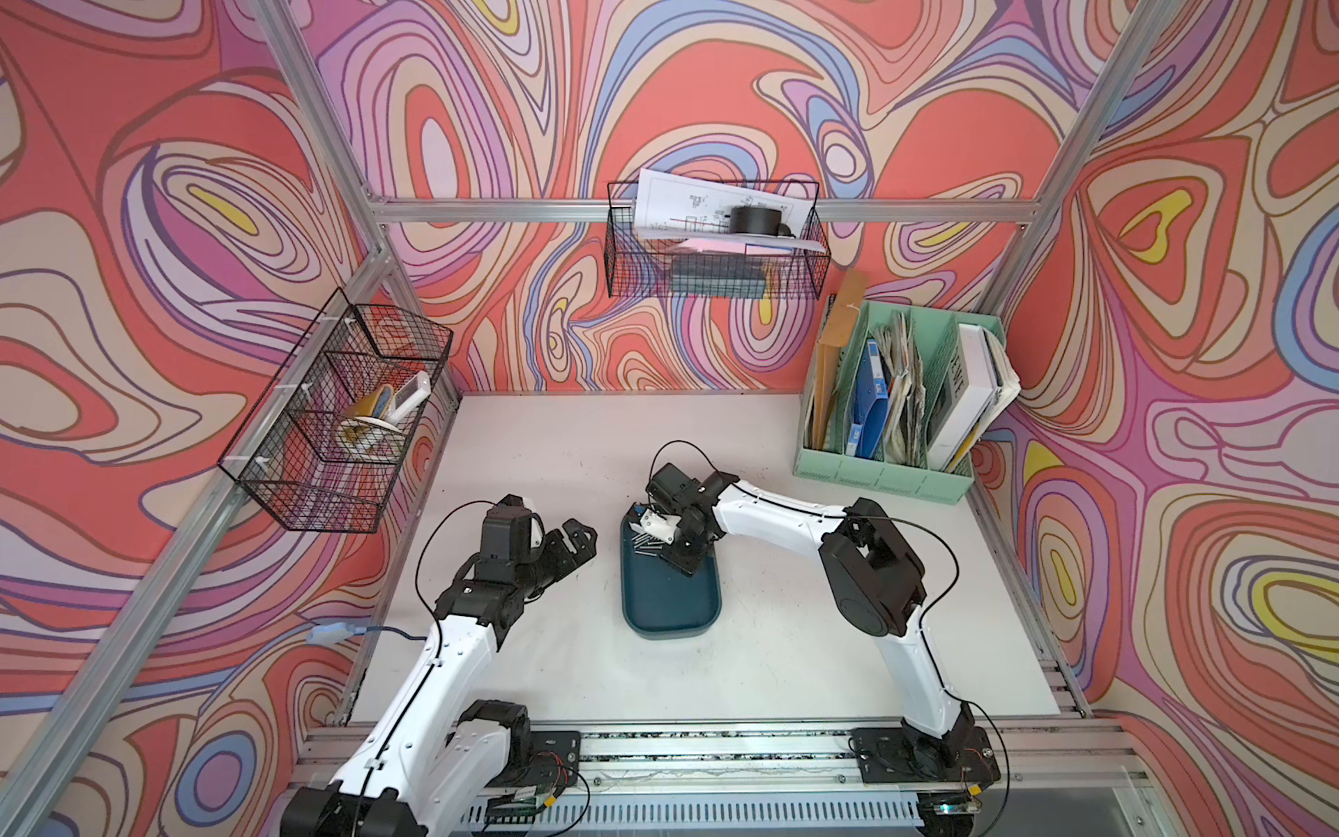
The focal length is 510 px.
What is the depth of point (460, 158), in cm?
86.2
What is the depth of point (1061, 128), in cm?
82.8
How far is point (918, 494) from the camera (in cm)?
102.5
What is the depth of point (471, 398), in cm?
125.2
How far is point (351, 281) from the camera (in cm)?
87.7
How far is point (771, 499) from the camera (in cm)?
65.0
